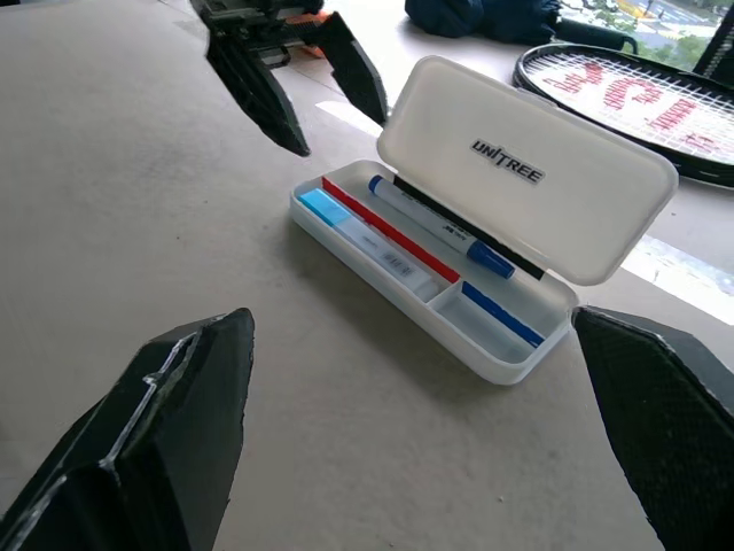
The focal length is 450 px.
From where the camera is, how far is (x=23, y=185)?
0.315m

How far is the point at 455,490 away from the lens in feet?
0.652

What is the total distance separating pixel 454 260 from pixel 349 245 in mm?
75

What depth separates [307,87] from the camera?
0.458 m

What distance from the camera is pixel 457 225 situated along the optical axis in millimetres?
318

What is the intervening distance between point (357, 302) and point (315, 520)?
0.405ft

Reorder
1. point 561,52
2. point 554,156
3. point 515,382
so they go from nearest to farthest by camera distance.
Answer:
point 515,382, point 554,156, point 561,52

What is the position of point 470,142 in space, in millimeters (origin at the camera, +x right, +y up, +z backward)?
(76, 93, -315)

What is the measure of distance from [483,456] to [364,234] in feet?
0.502

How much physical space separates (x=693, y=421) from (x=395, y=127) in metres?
0.313

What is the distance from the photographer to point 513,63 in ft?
1.944

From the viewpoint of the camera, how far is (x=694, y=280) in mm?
323

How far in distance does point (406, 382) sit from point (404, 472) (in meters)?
0.047

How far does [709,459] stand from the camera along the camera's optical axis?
6.1cm

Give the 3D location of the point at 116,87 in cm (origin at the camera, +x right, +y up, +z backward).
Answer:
(-23.2, 17.9, -42.3)

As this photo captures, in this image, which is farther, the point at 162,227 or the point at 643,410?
the point at 162,227

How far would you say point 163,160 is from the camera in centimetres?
35.3

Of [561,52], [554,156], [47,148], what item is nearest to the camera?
[554,156]

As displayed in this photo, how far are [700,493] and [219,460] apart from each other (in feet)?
0.238

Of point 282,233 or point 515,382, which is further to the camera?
point 282,233

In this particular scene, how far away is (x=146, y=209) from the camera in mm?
310

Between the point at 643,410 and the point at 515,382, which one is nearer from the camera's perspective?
the point at 643,410

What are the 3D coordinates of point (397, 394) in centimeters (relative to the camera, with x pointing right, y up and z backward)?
(1.8, -6.0, -23.0)
